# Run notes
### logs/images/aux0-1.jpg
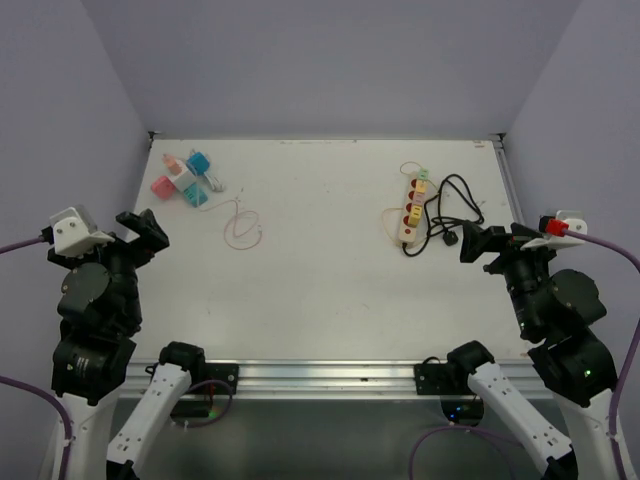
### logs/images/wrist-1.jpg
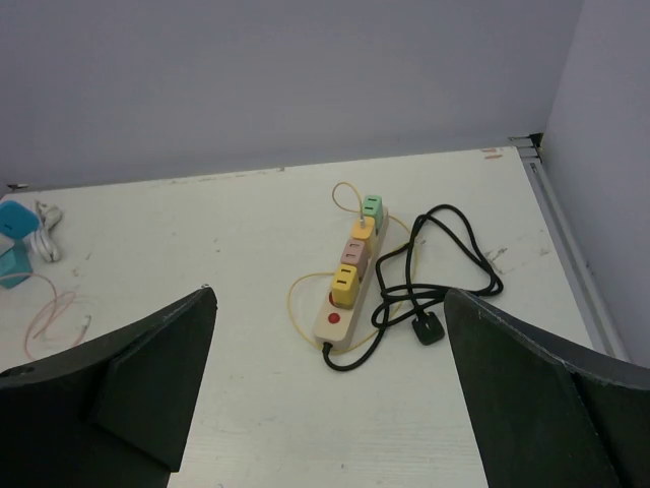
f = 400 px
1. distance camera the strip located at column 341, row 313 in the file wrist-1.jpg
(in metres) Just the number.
0.529
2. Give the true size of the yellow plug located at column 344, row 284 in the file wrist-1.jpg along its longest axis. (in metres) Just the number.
0.056
